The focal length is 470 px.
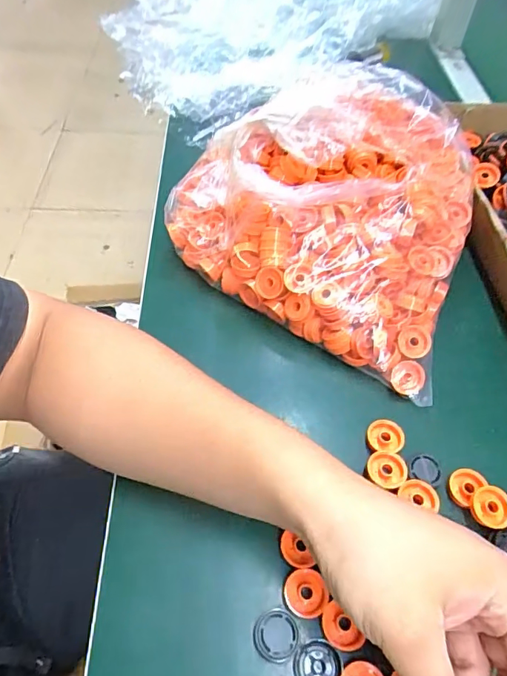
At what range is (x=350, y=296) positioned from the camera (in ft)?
1.19

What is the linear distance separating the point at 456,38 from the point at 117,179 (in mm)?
1322

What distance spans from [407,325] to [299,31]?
1.690ft

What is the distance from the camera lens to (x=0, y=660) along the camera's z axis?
363 millimetres

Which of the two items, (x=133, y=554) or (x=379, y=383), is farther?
(x=379, y=383)

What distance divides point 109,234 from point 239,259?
1.34m

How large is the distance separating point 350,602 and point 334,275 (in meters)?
0.23

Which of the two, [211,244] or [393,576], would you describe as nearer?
[393,576]

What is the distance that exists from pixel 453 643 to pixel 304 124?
1.205 feet

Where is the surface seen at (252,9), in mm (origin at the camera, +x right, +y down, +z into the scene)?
(-2, -462, 657)

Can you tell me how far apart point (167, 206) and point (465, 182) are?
0.885ft

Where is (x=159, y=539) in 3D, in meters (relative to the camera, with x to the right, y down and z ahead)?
(-0.060, 0.130, 0.300)

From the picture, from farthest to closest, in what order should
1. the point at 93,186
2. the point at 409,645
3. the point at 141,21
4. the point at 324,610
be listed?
the point at 93,186, the point at 141,21, the point at 324,610, the point at 409,645

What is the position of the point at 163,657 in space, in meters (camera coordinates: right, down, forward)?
(-0.051, 0.181, 0.266)

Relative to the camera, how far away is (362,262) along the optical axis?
361 millimetres

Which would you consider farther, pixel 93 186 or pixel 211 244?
pixel 93 186

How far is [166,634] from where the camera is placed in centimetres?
27.2

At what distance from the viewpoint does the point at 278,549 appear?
29.2cm

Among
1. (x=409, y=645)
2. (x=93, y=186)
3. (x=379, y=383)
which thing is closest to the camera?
(x=409, y=645)

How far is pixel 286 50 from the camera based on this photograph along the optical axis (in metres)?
0.63

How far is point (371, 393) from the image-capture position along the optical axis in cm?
38.2

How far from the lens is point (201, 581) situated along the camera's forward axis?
0.943 ft

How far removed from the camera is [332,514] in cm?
22.3
